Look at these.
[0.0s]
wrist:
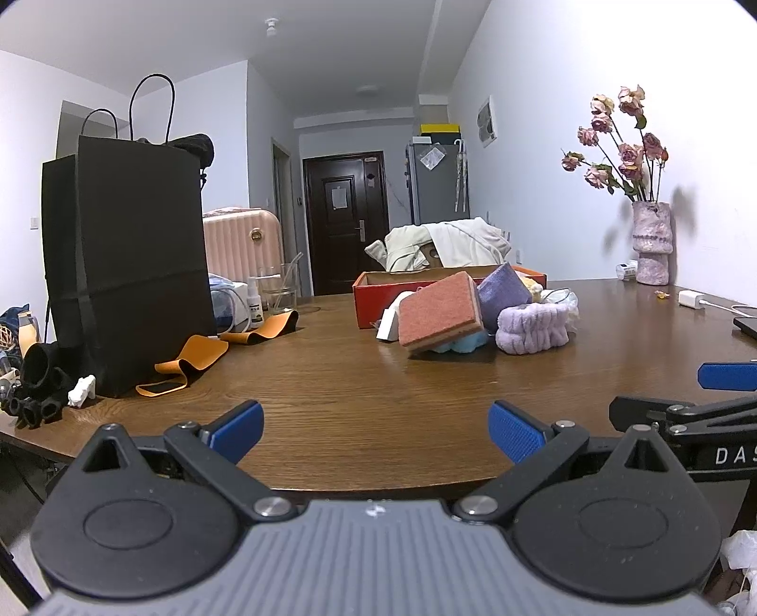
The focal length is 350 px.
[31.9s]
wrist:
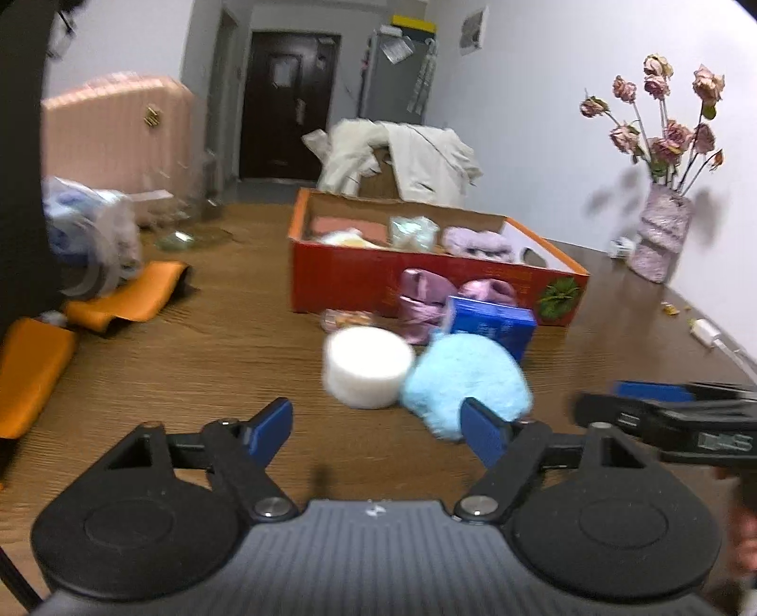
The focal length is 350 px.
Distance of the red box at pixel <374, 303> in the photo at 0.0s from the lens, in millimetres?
569 millimetres
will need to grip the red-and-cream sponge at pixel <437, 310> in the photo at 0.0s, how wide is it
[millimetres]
103 millimetres
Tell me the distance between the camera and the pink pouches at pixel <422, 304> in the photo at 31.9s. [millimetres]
292 millimetres
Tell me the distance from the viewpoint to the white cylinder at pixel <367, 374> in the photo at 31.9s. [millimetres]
226 millimetres
